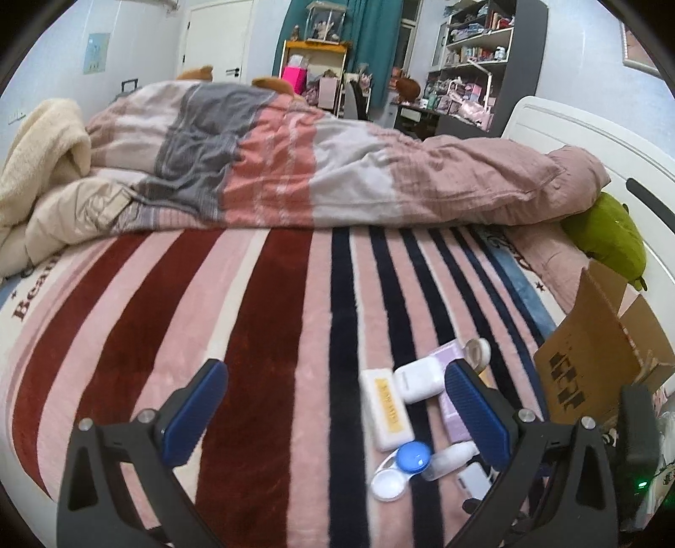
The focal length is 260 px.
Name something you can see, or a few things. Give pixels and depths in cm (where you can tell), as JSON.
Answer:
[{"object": "tape roll", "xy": [479, 350], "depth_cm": 25.7}, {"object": "open cardboard box", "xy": [608, 354]}, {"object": "white earbud case", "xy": [417, 380], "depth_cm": 23.5}, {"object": "yellow label", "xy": [387, 408], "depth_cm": 21.3}, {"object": "rumpled quilt", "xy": [320, 168], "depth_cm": 42.5}, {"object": "green plush", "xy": [608, 235]}]

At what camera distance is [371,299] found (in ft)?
1.107

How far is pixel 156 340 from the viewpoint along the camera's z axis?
0.223 m

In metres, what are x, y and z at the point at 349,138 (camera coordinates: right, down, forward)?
(0.025, -0.292, 0.454)

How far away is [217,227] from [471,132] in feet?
4.657

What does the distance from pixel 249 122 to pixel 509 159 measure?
0.579 meters

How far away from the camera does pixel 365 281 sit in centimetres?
36.3

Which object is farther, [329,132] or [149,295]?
[329,132]

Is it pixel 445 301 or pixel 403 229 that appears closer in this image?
pixel 445 301

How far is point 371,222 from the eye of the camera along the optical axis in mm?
455

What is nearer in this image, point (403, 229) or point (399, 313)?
point (399, 313)

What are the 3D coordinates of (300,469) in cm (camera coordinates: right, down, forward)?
(-2.9, 14.7, 16.7)

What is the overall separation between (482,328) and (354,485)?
0.906 ft

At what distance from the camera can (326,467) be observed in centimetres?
17.3

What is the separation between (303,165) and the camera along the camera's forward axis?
1.371ft

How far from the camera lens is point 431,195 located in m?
0.448

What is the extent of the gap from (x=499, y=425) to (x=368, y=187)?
43.2 centimetres

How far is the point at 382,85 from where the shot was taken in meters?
1.997
